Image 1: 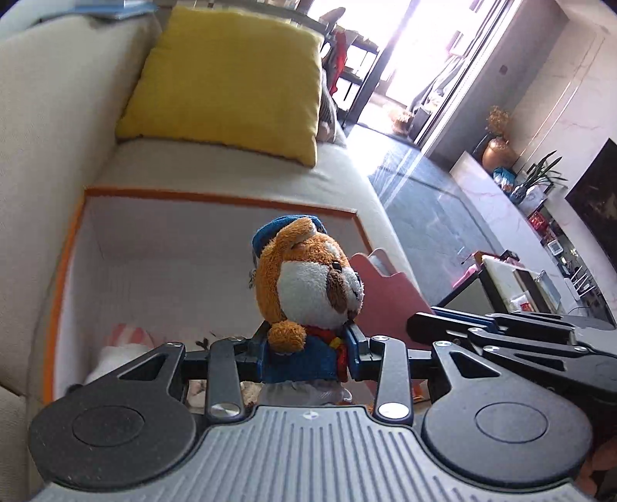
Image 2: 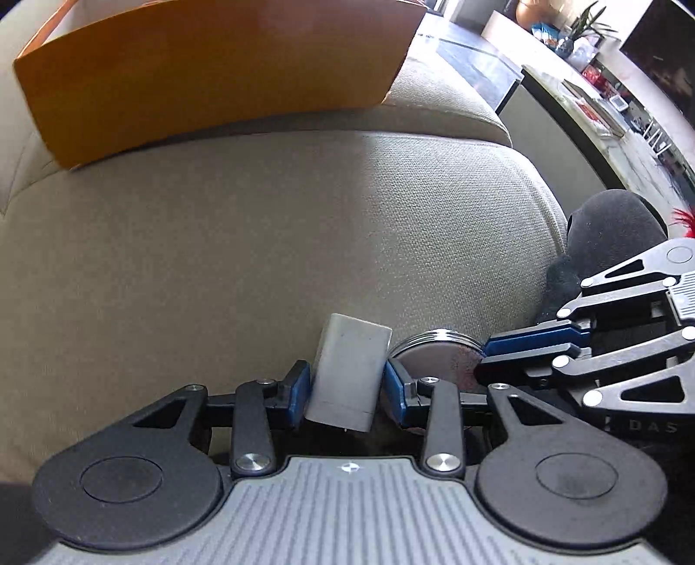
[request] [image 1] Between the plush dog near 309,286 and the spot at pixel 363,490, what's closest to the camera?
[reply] The spot at pixel 363,490
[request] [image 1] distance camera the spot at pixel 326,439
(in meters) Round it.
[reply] 0.05 m
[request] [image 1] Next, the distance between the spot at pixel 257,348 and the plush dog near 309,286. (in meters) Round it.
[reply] 0.04 m
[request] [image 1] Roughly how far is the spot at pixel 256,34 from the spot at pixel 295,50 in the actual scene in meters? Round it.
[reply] 0.10 m
